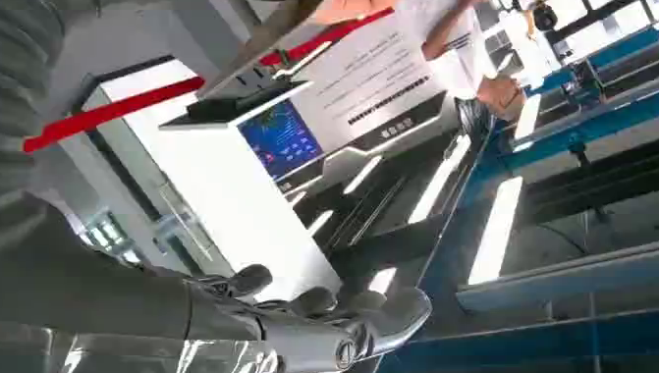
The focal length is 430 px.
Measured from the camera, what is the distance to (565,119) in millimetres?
3940

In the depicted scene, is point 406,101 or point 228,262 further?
point 406,101

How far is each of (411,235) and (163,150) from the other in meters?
2.159

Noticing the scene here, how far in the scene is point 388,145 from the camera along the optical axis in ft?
19.554

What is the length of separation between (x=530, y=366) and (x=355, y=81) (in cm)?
465.3

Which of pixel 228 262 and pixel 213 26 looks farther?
pixel 228 262

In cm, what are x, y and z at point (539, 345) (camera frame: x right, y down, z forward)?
(99.9, 75.4, 201.6)

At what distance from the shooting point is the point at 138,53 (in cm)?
326.4

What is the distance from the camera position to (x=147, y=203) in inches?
143.08

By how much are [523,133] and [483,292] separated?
2411 millimetres

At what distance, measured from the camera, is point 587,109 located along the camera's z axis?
12.590ft

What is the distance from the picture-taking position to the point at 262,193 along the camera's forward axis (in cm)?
376.9

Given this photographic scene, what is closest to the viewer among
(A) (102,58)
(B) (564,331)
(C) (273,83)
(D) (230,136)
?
(C) (273,83)

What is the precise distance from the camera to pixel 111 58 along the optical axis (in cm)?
305.2

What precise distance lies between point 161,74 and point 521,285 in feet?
10.179

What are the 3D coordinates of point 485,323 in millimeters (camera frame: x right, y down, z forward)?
(863, 758, 2350)

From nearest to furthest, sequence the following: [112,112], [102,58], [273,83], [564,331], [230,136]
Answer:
[112,112] → [273,83] → [564,331] → [102,58] → [230,136]

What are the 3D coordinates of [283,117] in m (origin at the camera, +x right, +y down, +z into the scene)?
(-0.636, -0.955, 5.858)

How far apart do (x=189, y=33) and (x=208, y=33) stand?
7.7cm

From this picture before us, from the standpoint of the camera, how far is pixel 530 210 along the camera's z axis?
128.83 inches

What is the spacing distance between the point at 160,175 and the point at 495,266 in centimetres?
252.5

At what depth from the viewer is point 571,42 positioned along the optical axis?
181.97 inches
